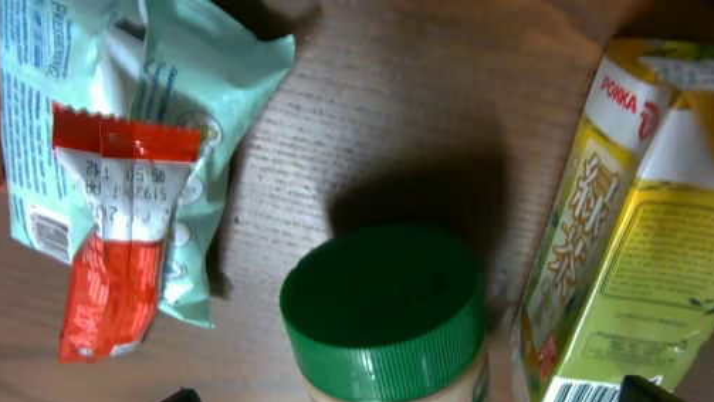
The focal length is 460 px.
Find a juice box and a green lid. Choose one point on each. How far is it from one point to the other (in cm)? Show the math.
Juice box: pixel (706, 147), depth ≈ 9.9 cm
Green lid: pixel (381, 300), depth ≈ 13.9 cm
Offset in the image plane ≈ 8.1 cm
Depth offset = 13.9 − 9.9 = 4.0 cm
Straight-line distance = √(offset in the image plane² + depth offset²) = √(8.1² + 4.0²) = 9.0 cm
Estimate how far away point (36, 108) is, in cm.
13.5
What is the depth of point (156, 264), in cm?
14.3
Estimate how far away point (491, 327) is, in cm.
20.5
